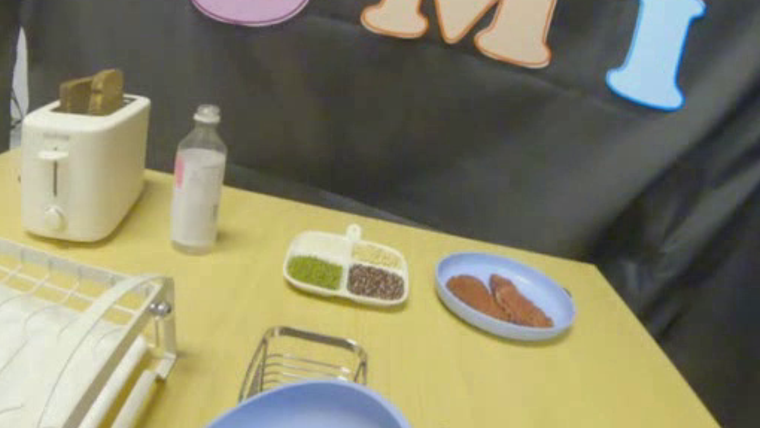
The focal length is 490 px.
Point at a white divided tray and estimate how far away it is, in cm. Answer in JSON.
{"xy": [346, 269], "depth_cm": 62.1}
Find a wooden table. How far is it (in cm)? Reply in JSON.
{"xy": [605, 409], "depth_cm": 49.6}
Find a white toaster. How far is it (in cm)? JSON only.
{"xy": [81, 166], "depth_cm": 43.9}
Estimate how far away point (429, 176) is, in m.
0.890
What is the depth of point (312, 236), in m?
0.677
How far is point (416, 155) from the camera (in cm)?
87.2
